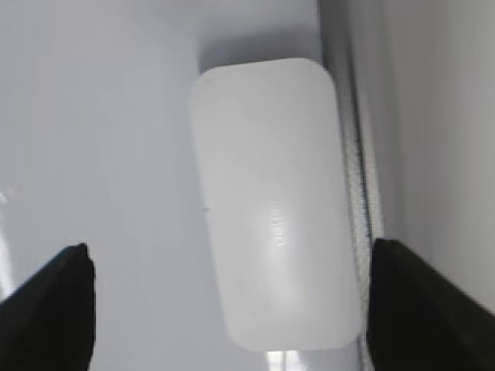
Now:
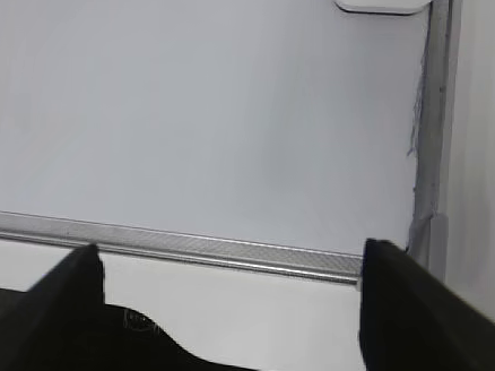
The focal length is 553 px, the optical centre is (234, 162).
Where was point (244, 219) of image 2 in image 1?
out of view
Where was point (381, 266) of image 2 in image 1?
on the gripper
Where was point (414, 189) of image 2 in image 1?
out of view
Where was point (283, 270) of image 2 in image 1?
out of view
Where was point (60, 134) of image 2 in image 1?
out of view
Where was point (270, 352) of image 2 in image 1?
out of view
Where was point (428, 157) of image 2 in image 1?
out of view
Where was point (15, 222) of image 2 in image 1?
out of view
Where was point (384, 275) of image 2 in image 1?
on the gripper
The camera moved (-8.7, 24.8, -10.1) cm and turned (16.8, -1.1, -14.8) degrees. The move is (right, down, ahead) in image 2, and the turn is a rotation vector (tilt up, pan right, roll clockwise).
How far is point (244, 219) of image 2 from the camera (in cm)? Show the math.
Match in image 1: out of view, so can't triangulate
Depth by eye ≈ 34.6 cm
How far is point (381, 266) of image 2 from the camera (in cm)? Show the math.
Match in image 1: it moves with the camera, so can't triangulate
Depth by eye ≈ 10.7 cm
